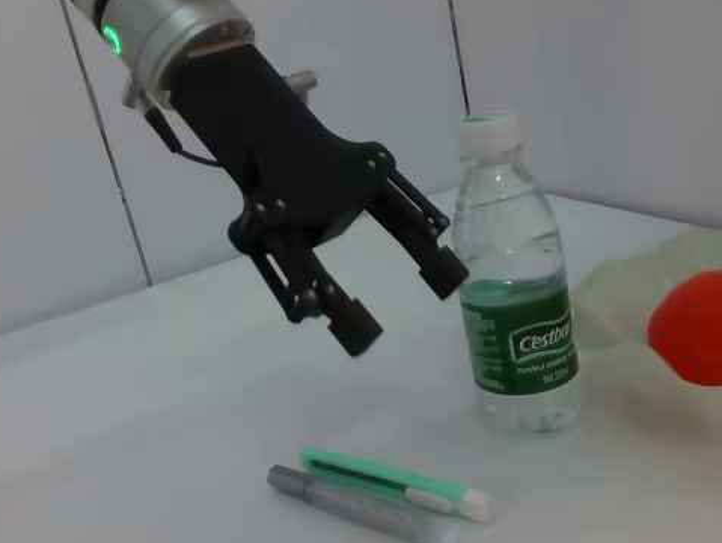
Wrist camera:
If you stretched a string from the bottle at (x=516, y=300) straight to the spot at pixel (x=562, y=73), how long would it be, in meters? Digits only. 0.479
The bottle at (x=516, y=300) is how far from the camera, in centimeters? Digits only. 48.0
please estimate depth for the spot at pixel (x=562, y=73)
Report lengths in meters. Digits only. 0.895
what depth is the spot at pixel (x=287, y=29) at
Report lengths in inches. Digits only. 37.9
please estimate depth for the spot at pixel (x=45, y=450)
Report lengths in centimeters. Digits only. 62.8
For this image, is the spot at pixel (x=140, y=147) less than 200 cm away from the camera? Yes.
